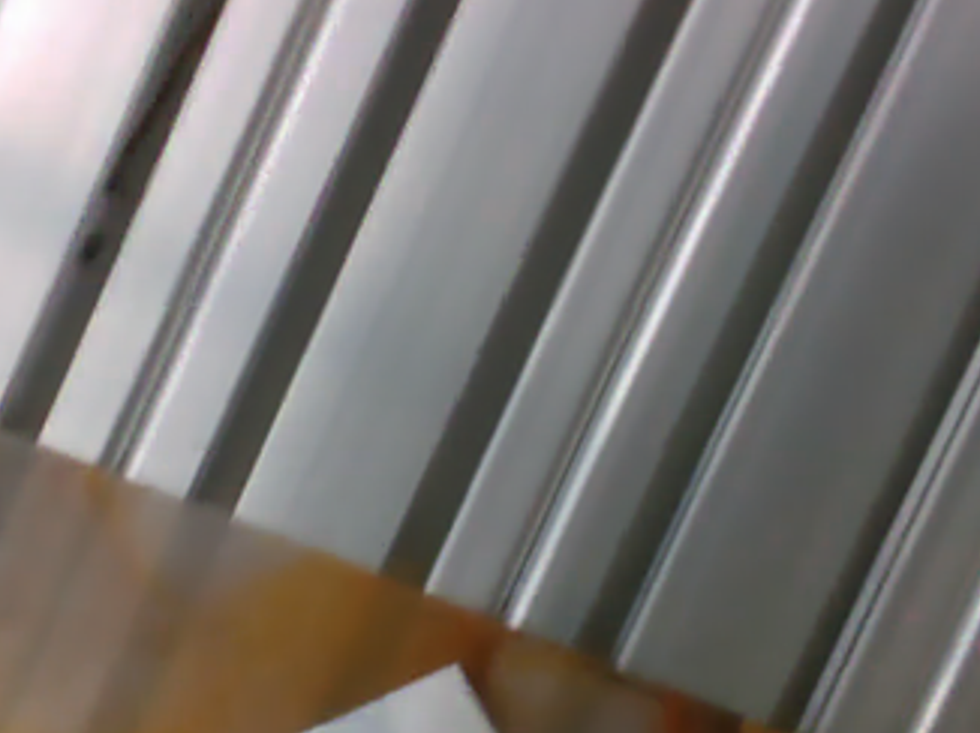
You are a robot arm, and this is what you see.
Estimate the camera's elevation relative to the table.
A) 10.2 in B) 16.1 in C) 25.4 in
A
